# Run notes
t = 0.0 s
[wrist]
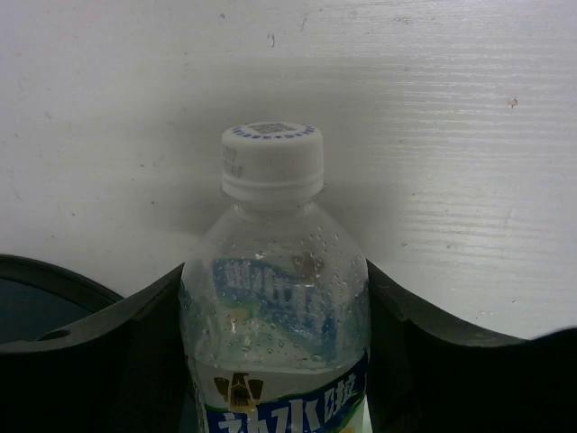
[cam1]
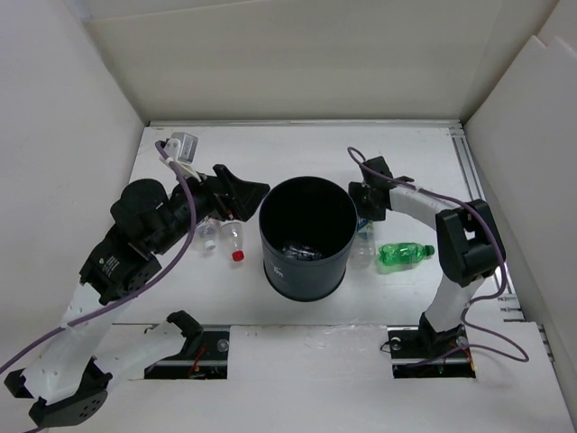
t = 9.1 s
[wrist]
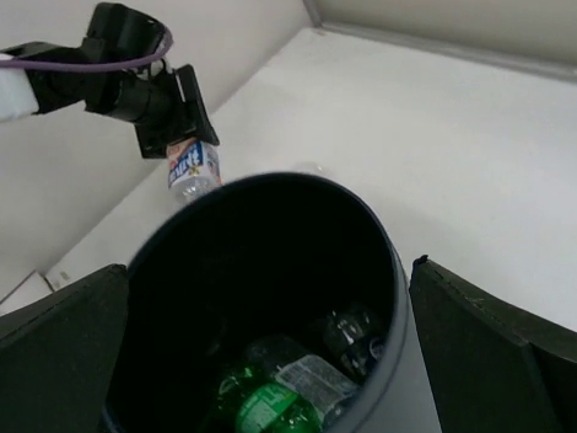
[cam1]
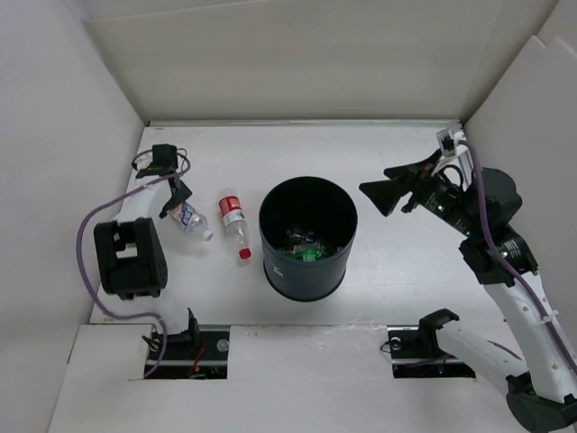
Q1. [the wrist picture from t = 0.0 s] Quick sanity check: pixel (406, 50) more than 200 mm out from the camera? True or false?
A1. False.

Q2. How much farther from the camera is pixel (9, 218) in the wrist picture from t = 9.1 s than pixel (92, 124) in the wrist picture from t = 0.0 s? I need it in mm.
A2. 630

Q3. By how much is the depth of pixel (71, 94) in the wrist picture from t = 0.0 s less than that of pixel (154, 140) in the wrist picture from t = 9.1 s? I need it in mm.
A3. 475

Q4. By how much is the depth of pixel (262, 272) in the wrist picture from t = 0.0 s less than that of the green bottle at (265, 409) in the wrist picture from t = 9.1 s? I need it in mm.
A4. 291

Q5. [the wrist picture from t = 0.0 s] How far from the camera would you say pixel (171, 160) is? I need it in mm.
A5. 149

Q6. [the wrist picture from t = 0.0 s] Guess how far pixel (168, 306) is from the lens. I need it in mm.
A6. 100

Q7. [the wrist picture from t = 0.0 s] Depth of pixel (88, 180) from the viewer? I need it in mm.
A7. 160

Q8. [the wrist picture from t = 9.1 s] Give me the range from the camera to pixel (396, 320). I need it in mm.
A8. 267

